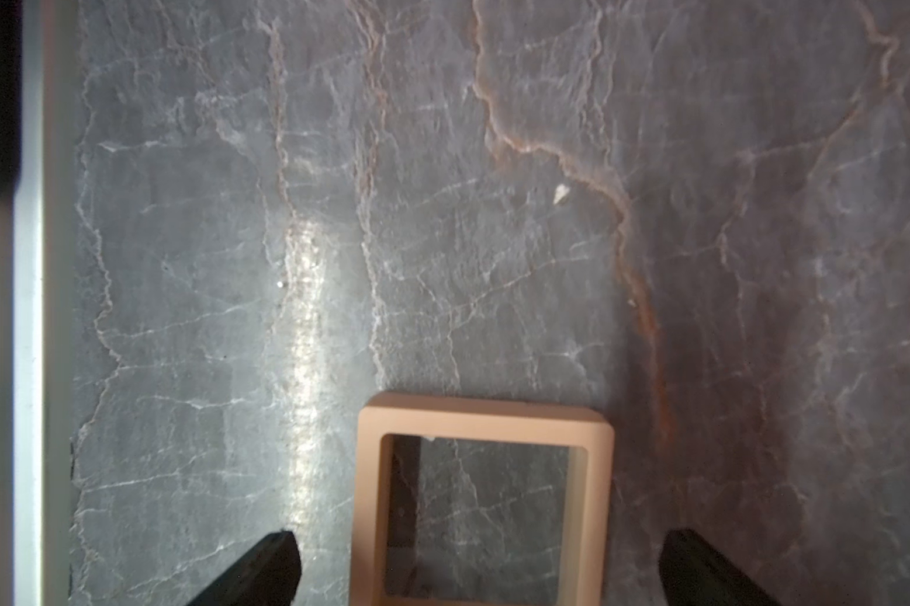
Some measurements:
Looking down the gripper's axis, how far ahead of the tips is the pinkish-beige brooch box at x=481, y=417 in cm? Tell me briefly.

I'd say 2.2 centimetres.

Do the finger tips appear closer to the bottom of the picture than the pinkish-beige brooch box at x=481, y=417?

Yes.

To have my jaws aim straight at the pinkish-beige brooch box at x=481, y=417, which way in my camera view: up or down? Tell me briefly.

It's up.

